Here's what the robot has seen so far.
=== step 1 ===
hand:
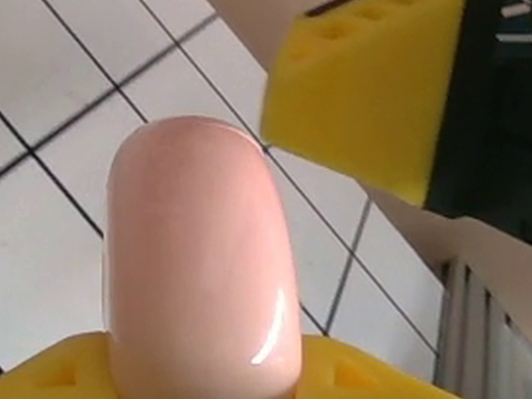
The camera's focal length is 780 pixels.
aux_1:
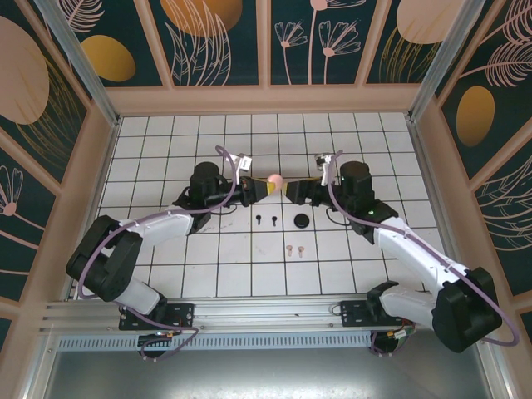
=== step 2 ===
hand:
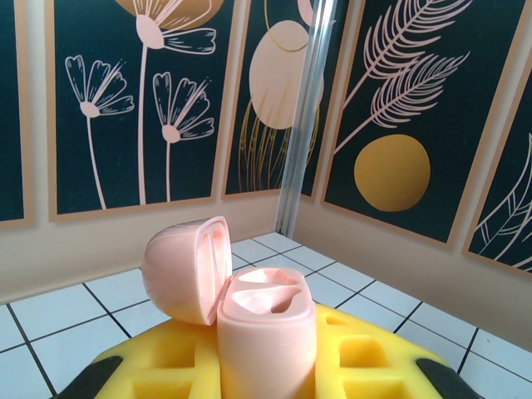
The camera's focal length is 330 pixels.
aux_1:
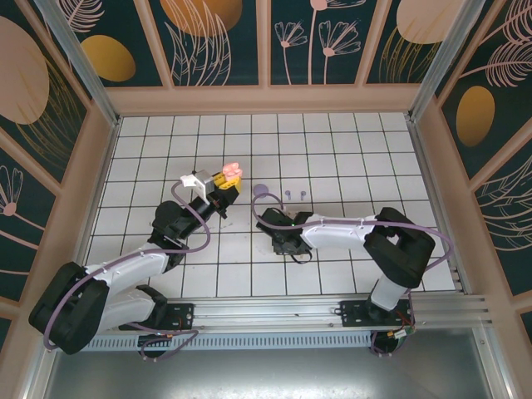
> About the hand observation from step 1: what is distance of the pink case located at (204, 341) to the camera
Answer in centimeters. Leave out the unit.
7.5
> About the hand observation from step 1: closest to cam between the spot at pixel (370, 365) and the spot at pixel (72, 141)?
spot at pixel (370, 365)
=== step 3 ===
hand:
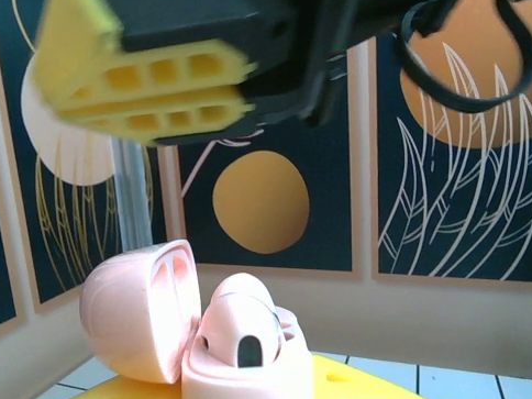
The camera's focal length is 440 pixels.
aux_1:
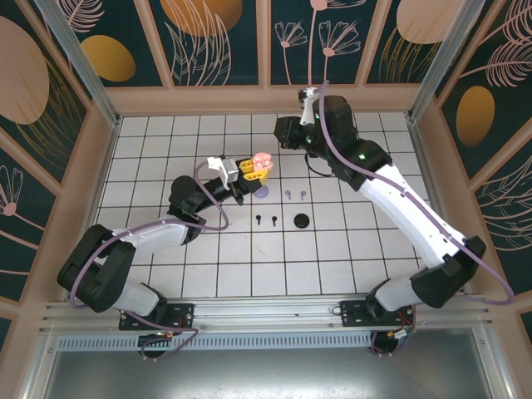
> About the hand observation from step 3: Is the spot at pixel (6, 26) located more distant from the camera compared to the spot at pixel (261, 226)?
no
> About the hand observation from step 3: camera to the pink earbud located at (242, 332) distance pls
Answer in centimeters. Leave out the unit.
6.2
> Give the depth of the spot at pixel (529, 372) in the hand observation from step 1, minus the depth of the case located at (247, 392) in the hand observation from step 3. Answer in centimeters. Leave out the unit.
66.9
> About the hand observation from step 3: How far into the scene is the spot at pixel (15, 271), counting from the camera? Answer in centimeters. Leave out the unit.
59.4
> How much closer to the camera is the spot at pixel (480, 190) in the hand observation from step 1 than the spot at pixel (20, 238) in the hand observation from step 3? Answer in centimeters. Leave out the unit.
39.0
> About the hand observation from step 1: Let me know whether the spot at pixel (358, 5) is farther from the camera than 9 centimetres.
yes
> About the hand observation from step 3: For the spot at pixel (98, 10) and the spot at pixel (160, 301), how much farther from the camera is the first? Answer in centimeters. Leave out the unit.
4.1
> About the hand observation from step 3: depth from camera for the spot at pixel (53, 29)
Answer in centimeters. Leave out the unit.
12.0
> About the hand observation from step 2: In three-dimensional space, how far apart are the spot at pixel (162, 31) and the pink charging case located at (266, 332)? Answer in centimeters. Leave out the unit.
60.1
